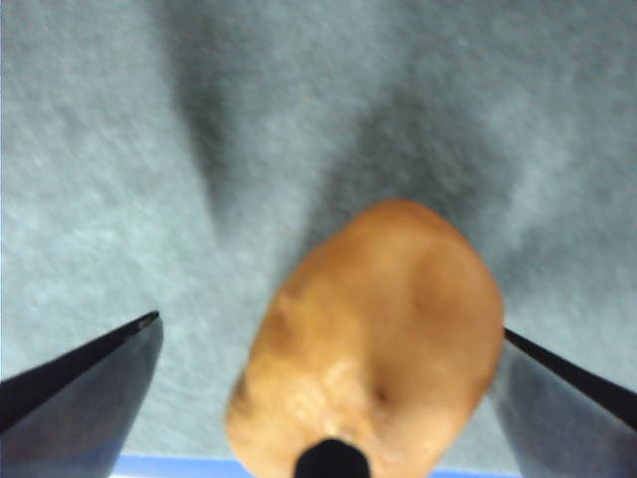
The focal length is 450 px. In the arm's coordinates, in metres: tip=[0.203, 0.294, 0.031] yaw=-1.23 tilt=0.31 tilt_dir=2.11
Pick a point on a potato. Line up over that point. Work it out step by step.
Potato: at (373, 344)
Going straight down, the gripper lands at: (326, 324)
Gap right in the picture ≈ 0.020 m
Gap up in the picture ≈ 0.020 m (measured in the arm's xy plane; from this camera angle, the point appears below the landing spot)
Picture right, in the arm's axes = (cos(yaw), sin(yaw)) = (cos(-1.23), sin(-1.23)) = (0.334, -0.942)
Picture up, in the arm's axes = (-sin(yaw), cos(yaw)) = (0.942, 0.334)
Move = gap right × picture right + gap up × picture up = 0.020 × (0.334, -0.942) + 0.020 × (0.942, 0.334) = (0.026, -0.012) m
Target = tip + move = (0.203, 0.294) + (0.026, -0.012) = (0.229, 0.282) m
Length of the move = √(0.026² + (-0.012)²) = 0.029 m
Lined up before moving (within 0.02 m)? 0.029 ≥ 0.02, so no
